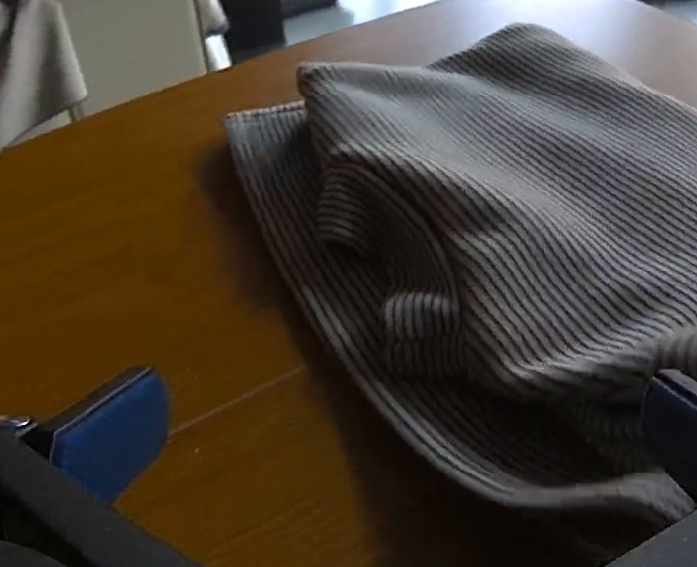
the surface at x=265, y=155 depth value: 34.8 centimetres
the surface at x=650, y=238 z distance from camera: 25.4 centimetres
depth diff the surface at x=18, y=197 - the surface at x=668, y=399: 25.6 centimetres
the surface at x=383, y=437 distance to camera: 24.5 centimetres
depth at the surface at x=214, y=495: 23.3 centimetres
